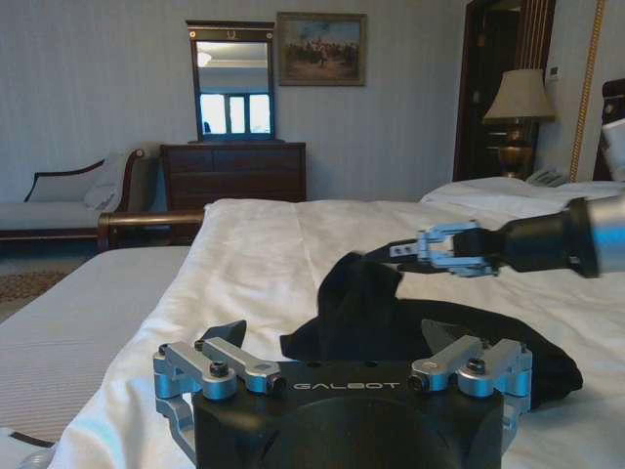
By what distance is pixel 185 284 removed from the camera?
2.459 ft

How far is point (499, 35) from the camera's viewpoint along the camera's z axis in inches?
132.15

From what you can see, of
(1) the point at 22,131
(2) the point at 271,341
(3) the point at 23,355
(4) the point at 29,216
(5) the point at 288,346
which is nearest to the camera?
(5) the point at 288,346

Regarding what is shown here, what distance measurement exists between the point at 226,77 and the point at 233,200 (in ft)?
6.988

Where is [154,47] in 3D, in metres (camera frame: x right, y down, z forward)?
(-1.368, -1.648, 3.274)

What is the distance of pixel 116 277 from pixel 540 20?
302.5 centimetres

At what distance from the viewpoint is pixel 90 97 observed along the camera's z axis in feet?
10.833

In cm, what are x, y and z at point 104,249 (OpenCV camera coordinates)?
(-91.0, 4.1, 166.6)

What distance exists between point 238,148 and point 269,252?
2.338 meters

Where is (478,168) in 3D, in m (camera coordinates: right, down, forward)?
(1.594, -0.700, 3.761)

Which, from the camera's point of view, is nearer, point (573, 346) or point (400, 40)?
point (573, 346)

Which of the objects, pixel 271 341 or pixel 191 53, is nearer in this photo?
pixel 271 341

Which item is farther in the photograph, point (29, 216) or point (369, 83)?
point (369, 83)

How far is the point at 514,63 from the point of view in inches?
121.64

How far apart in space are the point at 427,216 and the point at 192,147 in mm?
2274

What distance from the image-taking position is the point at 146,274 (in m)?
1.333

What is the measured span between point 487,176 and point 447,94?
88.9 centimetres

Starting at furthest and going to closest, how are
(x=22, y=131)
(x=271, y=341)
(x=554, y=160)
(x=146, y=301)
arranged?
1. (x=22, y=131)
2. (x=554, y=160)
3. (x=146, y=301)
4. (x=271, y=341)

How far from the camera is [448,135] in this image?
3846 mm

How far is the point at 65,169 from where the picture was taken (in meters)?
3.409

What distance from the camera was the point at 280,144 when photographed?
314.8cm

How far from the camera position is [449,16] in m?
3.574

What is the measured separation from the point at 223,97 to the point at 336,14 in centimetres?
125.2
